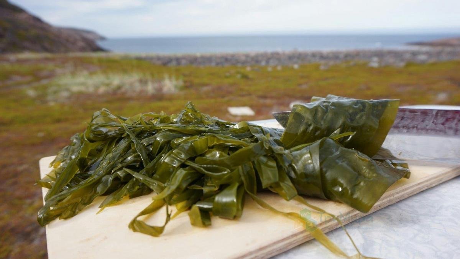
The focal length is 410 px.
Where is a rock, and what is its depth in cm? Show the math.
Location: (240, 111)
Opposite edges: (227, 109), (255, 112)
Size in the image = sqrt((255 - 227)^2 + (112 - 109)^2) = 28 px
True size: about 32.0 cm
Depth = focal length * true size / size in the image = 410 * 32.0 / 28 = 468.6 cm
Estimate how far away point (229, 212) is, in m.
1.402
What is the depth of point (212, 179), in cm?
146.7
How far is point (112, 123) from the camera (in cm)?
176.9
